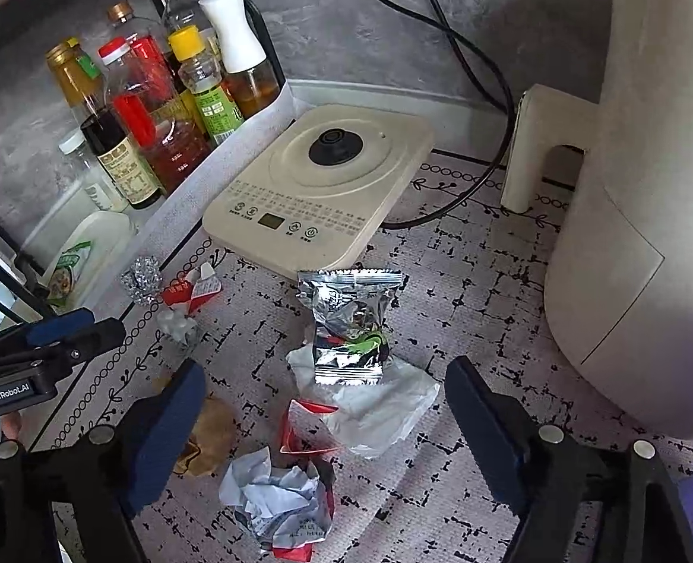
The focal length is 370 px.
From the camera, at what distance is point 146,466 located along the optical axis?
0.070 m

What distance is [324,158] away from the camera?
0.349 metres

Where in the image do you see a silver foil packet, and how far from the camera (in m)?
[353,330], 0.228 m

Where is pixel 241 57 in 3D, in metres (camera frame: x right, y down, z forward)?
(-0.116, -0.254, 0.347)

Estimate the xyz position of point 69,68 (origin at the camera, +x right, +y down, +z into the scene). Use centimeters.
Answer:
(-30.1, -23.1, 26.1)

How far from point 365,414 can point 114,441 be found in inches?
6.78

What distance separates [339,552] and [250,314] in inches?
7.82

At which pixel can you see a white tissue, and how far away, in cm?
[382, 407], 22.2 cm

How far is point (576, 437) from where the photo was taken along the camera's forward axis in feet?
0.624

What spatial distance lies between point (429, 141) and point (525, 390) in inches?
9.75

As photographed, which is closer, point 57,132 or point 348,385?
point 348,385

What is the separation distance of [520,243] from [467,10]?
0.700 feet

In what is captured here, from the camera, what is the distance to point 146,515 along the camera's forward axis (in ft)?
0.683

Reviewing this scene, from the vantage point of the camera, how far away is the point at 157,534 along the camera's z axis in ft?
0.652

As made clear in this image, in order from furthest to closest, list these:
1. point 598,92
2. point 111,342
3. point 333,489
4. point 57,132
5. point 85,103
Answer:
point 57,132 → point 85,103 → point 598,92 → point 333,489 → point 111,342

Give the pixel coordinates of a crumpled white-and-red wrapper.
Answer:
(281, 502)

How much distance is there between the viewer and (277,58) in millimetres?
387

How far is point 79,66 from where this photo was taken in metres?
0.271

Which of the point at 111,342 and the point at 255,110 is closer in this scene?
the point at 111,342

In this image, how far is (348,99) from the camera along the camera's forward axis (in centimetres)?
39.9
